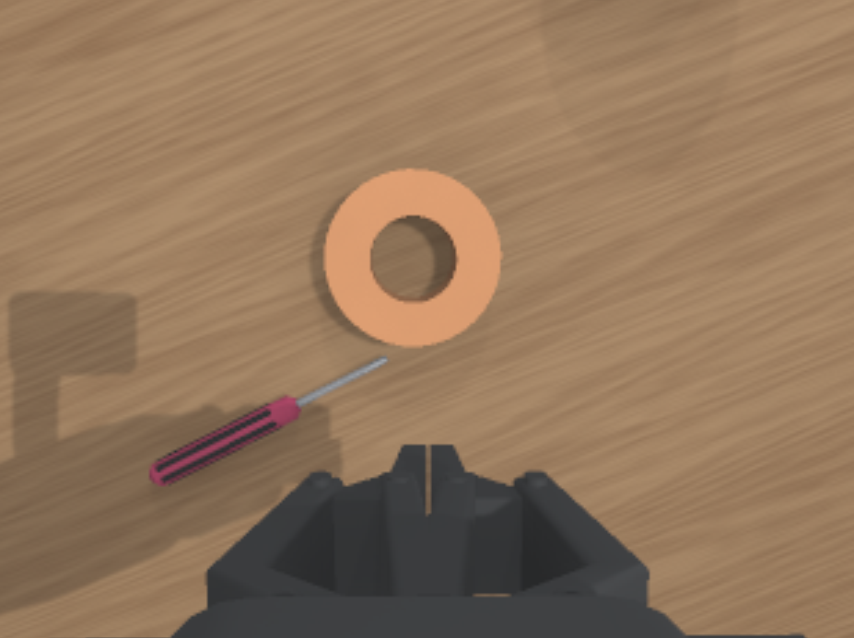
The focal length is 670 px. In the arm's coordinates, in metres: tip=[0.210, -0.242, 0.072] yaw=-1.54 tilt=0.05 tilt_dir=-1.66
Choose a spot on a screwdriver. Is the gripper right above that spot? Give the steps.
Screwdriver: at (241, 432)
Spot straight below the gripper: (412, 372)
Gap right in the image ≈ -0.067 m
Gap up in the image ≈ -0.020 m
Image right, in the arm's axes = (cos(yaw), sin(yaw)) = (cos(-1.54), sin(-1.54)) = (0.031, -1.000)
Image up, in the arm's axes = (-sin(yaw), cos(yaw)) = (1.000, 0.031)
Move = gap right * image right + gap up * image up = -0.067 * (0.031, -1.000) + (-0.020) * (1.000, 0.031) = (-0.022, 0.066) m
Goal = tip + move = (0.210, -0.242) + (-0.022, 0.066) = (0.188, -0.176) m
Distance to move = sqrt((-0.022)^2 + 0.066^2) = 0.070 m
Lined up (within 0.02 m)? 0.070 >= 0.02, so no
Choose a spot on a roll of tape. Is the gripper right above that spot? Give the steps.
Roll of tape: at (468, 258)
Spot straight below the gripper: (412, 372)
Gap right in the image ≈ 0.020 m
Gap up in the image ≈ 0.047 m
Image right, in the arm's axes = (cos(yaw), sin(yaw)) = (cos(-1.54), sin(-1.54)) = (0.031, -1.000)
Image up, in the arm's axes = (-sin(yaw), cos(yaw)) = (1.000, 0.031)
Move = gap right * image right + gap up * image up = 0.020 * (0.031, -1.000) + 0.047 * (1.000, 0.031) = (0.048, -0.019) m
Goal = tip + move = (0.210, -0.242) + (0.048, -0.019) = (0.258, -0.261) m
Distance to move = sqrt(0.048^2 + (-0.019)^2) = 0.052 m
Lined up (within 0.02 m)? 0.052 >= 0.02, so no
